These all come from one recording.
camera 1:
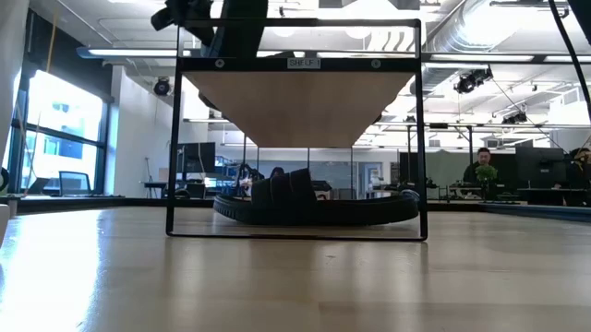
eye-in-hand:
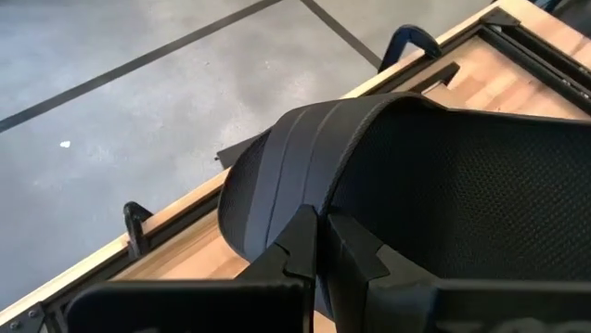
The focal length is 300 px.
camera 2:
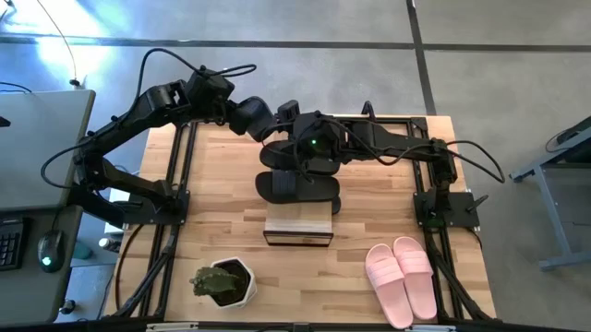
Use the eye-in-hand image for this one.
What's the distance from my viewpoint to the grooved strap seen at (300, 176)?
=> 0.12 m
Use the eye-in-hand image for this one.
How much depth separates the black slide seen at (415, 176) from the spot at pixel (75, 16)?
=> 1.73 m
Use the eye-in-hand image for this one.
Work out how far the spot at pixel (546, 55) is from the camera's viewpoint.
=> 0.60 m
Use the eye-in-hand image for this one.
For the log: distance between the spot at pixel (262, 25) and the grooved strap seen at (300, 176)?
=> 2.03 m
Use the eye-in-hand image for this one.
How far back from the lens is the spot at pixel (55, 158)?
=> 1.43 m
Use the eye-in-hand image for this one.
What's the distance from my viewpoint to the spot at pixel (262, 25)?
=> 1.92 m
